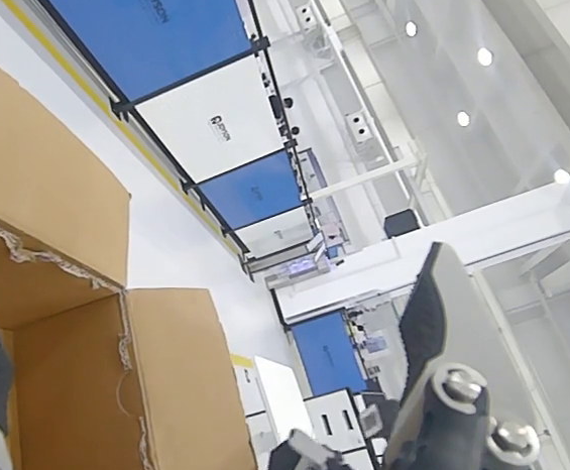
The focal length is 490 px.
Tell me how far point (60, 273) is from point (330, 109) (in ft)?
23.085

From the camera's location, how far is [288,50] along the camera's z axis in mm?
7139

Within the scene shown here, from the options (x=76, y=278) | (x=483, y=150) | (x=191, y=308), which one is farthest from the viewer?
(x=483, y=150)

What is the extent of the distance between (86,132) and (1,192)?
2439 mm

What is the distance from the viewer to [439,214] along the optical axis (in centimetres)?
716.4

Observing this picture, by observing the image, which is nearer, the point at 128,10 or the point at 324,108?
the point at 128,10

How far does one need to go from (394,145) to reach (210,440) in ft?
23.558

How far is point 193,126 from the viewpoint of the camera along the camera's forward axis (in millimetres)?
3560

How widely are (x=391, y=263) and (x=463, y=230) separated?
0.946 meters

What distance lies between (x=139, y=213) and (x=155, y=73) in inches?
35.75

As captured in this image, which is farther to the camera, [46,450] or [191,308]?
[191,308]

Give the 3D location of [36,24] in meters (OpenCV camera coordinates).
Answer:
(-1.271, -1.102, 2.273)

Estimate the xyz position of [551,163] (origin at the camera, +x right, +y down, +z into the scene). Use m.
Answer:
(3.001, -0.816, 6.052)

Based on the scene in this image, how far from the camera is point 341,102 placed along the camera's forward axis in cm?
724.8

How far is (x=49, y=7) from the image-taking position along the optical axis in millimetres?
2281

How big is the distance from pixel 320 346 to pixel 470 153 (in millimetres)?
3337

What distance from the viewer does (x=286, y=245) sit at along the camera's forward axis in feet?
18.906

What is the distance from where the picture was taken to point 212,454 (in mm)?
511

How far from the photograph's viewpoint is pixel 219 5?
2687 millimetres

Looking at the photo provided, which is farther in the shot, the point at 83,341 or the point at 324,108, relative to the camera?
the point at 324,108

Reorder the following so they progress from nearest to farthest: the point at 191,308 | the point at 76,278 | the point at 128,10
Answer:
1. the point at 76,278
2. the point at 191,308
3. the point at 128,10

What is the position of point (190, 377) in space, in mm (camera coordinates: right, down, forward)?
(-104, 160, 533)

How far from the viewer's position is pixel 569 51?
5363mm
